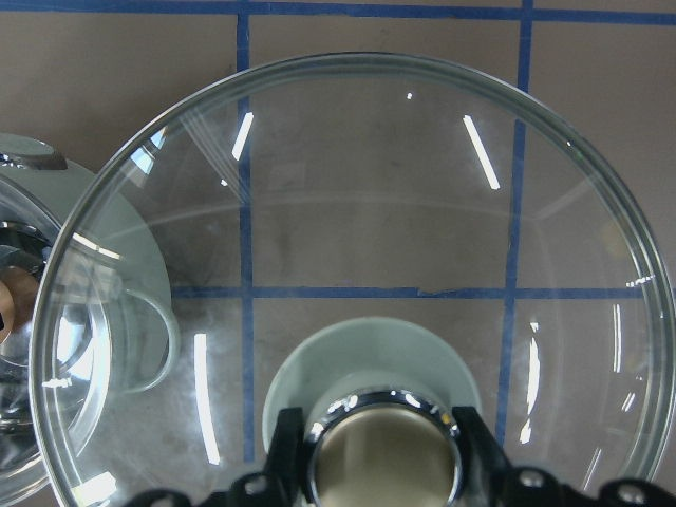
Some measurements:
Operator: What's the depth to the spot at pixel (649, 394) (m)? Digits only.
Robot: 0.193
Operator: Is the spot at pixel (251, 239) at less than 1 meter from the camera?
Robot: yes
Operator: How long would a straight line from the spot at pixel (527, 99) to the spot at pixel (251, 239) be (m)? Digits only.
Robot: 0.291
